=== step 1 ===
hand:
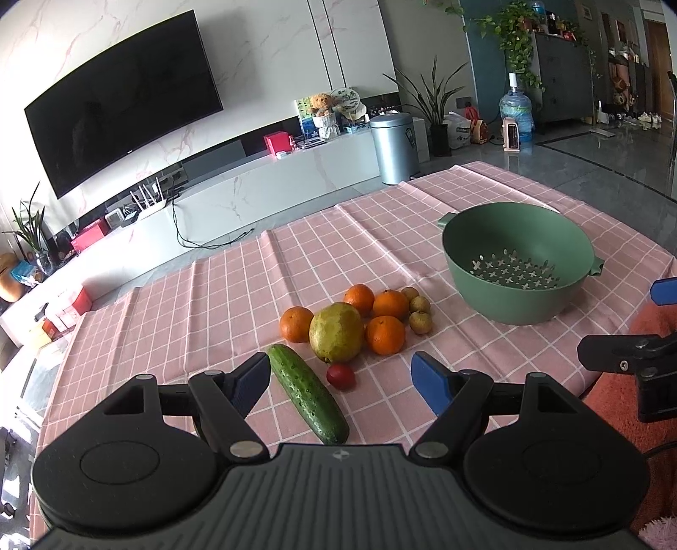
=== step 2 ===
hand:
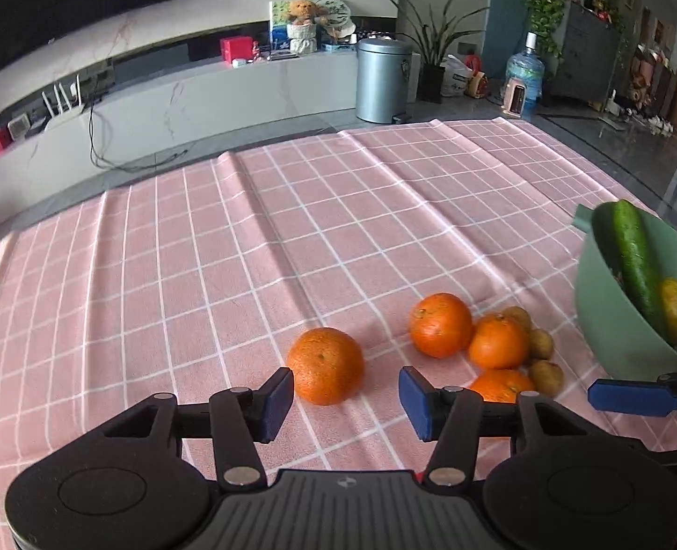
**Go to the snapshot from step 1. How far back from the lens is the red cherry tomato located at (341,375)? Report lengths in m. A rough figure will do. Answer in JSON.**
{"answer_m": 0.33}

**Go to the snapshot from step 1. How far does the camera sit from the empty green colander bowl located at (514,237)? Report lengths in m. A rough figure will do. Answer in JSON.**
{"answer_m": 0.41}

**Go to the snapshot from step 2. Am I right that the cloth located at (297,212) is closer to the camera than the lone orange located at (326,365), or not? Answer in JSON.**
{"answer": false}

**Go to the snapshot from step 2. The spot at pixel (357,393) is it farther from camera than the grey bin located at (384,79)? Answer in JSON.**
{"answer": false}

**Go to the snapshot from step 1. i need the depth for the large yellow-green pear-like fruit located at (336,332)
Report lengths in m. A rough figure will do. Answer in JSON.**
{"answer_m": 0.34}

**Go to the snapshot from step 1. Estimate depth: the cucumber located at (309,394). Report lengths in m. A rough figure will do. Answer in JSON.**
{"answer_m": 0.30}

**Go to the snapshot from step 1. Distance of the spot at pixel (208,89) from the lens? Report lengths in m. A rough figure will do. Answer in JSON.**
{"answer_m": 1.42}

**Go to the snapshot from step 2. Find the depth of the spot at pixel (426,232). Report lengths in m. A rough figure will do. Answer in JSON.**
{"answer_m": 0.33}

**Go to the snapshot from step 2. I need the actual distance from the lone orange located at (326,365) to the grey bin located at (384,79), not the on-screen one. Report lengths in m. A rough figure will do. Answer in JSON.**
{"answer_m": 1.51}

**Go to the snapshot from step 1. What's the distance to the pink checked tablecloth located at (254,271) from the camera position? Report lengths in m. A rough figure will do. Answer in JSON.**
{"answer_m": 0.56}

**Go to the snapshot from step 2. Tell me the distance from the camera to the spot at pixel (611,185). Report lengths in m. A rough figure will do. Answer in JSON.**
{"answer_m": 0.45}

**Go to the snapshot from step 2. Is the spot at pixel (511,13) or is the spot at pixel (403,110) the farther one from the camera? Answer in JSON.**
{"answer": "spot at pixel (511,13)"}

